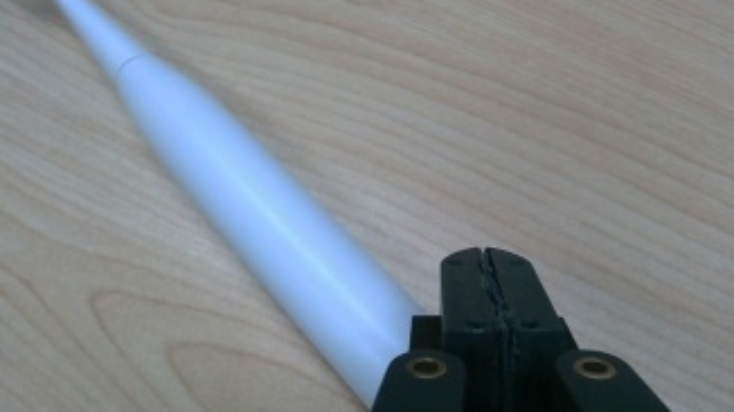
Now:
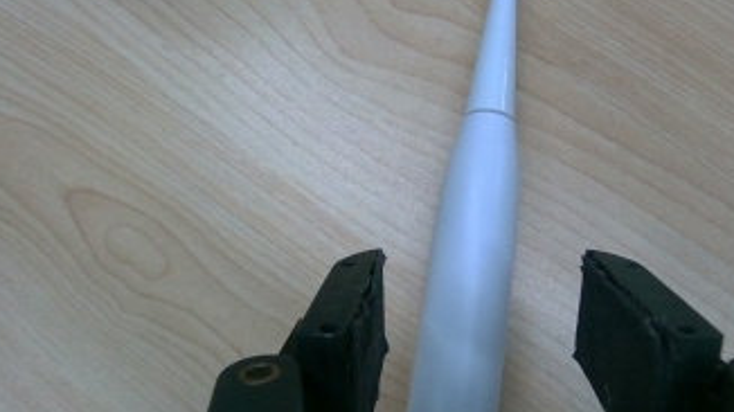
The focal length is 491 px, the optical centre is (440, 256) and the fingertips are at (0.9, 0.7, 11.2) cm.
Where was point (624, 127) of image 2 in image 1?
[429, 44]
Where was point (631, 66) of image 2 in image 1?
out of view
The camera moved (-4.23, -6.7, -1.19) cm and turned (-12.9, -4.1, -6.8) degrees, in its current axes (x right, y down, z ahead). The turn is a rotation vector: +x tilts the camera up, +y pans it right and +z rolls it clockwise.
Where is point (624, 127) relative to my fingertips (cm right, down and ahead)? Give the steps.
Same point in image 1: (429, 44)
Lens distortion: small
With the camera's turn undone = (429, 44) rotated by (12.9, 4.1, 6.8) degrees = (501, -102)
Shift in y = -102 - 127 = -229 px
Pixels from centre = -102 - 256 = -358 px
Depth = (focal length · move down - pixels from centre · move ahead) / shift = (491 · (-6.7) - (-358) · (-1.19)) / (-229) = (-3289.7 - 426.02) / (-229) = -3715.72 / (-229) = 16.2 cm
Right of the camera = (x - centre x) · depth / focal length = (624 - 440) · 16.2 / 491 = 6.1 cm
Down from the camera = (y - centre y) · depth / focal length = (127 - 256) · 16.2 / 491 = -4.3 cm
Offset = (right, down, depth) - fingertips = (6.1, -4.3, 16.2) - (0.9, 0.7, 11.2) = (5.2, -5.0, 5.0) cm
Between the fingers? no
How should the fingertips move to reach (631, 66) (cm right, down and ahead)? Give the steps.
Same point in image 1: out of view, so can't triangulate
Depth ≈ 16.6 cm
Right of the camera = (x - centre x) · depth / focal length = (631 - 440) · 16.6 / 491 = 6.5 cm
Down from the camera = (y - centre y) · depth / focal length = (66 - 256) · 16.6 / 491 = -6.4 cm
Offset = (right, down, depth) - fingertips = (6.5, -6.4, 16.6) - (0.9, 0.7, 11.2) = (5.6, -7.1, 5.4) cm
Between the fingers? no
